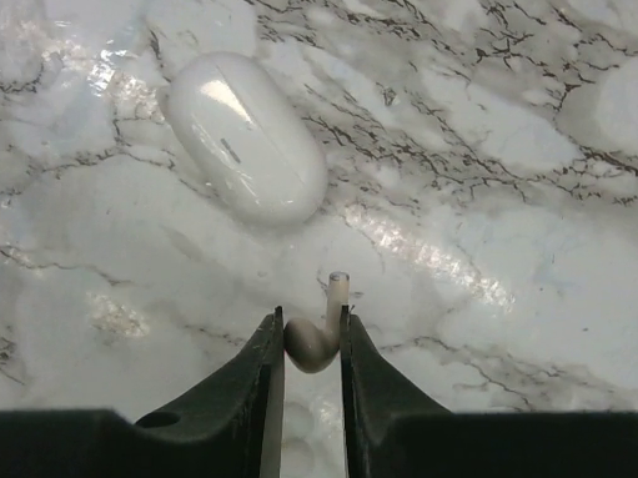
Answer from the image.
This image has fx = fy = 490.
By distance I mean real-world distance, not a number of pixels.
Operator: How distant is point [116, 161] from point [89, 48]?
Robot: 4.2 cm
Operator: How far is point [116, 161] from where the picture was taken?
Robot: 18.8 cm
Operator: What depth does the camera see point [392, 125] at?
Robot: 19.9 cm
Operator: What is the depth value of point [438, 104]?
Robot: 20.1 cm
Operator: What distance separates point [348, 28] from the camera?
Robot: 19.6 cm
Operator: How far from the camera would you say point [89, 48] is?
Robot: 18.5 cm
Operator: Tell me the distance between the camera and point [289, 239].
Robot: 19.6 cm
